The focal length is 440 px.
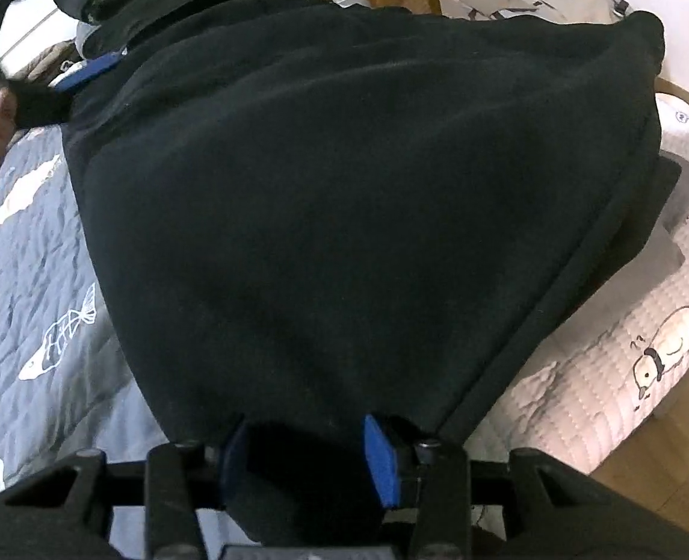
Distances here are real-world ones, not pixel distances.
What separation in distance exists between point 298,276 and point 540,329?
0.268 ft

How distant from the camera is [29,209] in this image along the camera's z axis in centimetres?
67.1

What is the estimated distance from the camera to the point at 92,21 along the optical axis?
51.7cm

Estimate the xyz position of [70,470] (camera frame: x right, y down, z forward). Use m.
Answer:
(-0.054, 0.037, 0.071)

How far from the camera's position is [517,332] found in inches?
5.19

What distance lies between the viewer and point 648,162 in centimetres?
14.7

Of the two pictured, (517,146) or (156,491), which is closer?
(156,491)

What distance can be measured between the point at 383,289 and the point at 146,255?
114 millimetres

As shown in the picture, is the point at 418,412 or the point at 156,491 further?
the point at 418,412

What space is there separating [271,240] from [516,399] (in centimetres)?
15.6

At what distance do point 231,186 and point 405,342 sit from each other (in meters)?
0.102

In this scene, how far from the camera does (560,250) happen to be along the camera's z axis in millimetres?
134

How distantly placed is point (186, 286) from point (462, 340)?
10.4 centimetres

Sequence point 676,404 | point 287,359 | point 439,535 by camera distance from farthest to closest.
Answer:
point 676,404
point 287,359
point 439,535

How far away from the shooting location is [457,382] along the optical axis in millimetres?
133

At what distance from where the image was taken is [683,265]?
0.218 m

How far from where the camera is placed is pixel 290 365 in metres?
0.146

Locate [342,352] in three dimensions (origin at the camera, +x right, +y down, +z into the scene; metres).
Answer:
(-0.001, 0.023, 0.144)

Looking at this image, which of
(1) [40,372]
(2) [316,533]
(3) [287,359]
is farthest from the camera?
(1) [40,372]

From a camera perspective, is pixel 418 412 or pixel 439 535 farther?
pixel 418 412

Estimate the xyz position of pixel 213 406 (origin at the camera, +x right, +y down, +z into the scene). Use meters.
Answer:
(-0.046, 0.045, 0.150)

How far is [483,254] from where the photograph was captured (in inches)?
5.56

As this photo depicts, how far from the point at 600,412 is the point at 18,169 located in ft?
4.213
